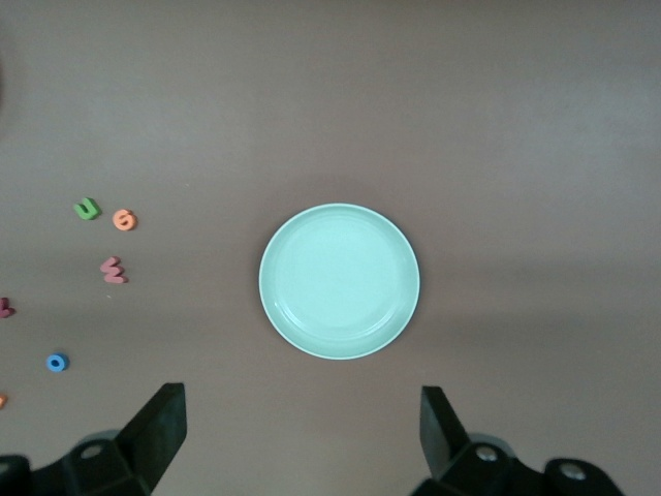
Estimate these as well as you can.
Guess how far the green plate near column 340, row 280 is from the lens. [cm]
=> approx. 51.2 centimeters
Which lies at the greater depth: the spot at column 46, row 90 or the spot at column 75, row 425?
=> the spot at column 75, row 425
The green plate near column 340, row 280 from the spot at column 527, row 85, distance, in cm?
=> approx. 32.4 centimeters
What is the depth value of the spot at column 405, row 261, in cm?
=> approx. 49.5 centimeters
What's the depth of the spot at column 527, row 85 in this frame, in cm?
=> approx. 46.9 centimeters
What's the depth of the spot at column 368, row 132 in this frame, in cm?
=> approx. 48.6 centimeters
